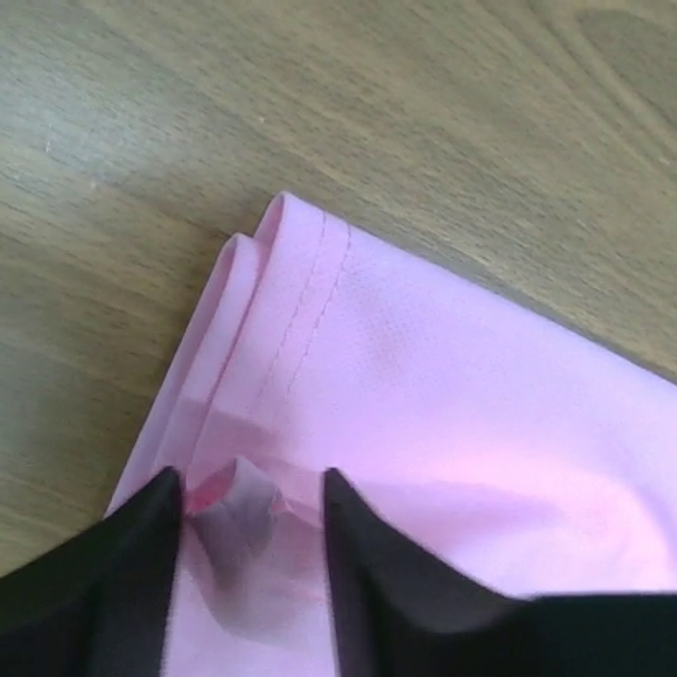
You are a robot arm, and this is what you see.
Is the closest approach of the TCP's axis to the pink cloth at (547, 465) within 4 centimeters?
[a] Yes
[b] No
[b] No
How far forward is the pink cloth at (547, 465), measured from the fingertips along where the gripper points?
2.0 centimeters
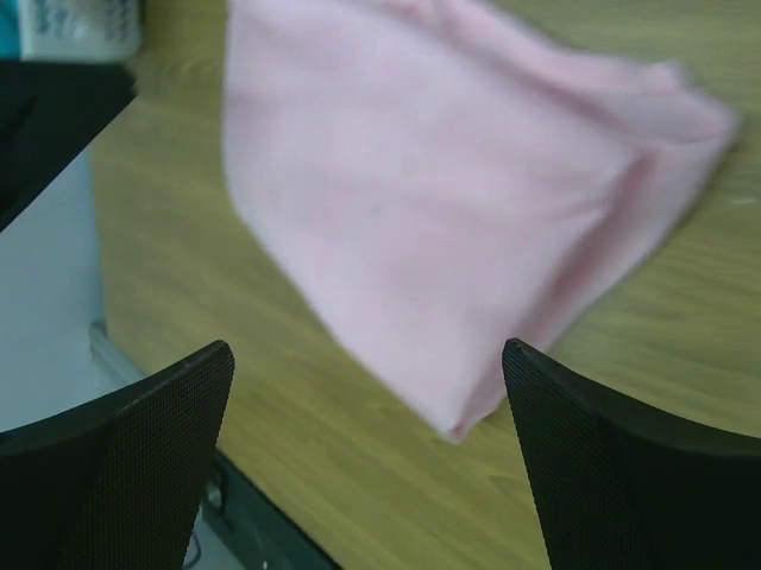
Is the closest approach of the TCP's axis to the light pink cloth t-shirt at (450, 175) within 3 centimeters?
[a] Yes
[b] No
[b] No
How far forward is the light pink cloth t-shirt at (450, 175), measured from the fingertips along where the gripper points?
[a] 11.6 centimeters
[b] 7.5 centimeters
[a] 11.6 centimeters
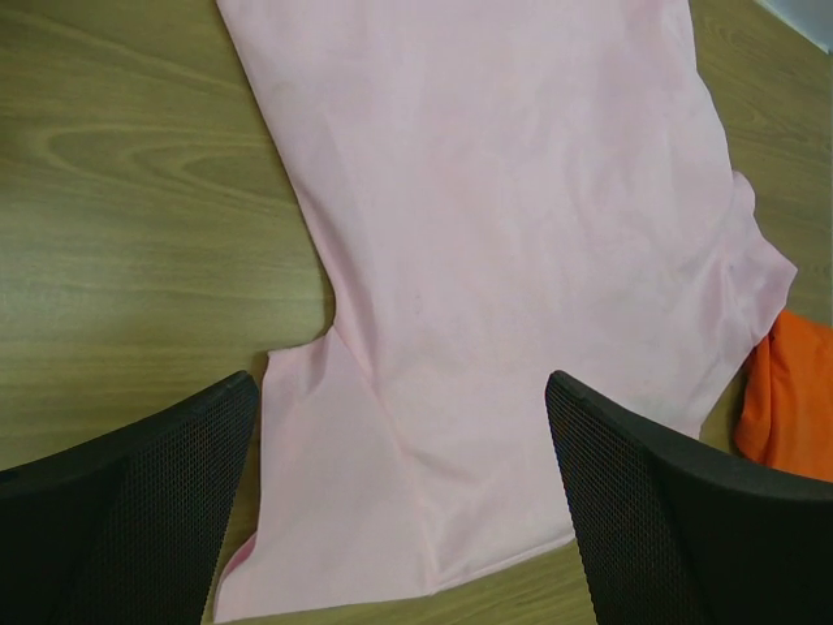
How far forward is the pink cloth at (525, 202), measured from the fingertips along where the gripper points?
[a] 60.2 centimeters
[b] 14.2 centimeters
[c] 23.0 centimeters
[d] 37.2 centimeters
[c] 23.0 centimeters
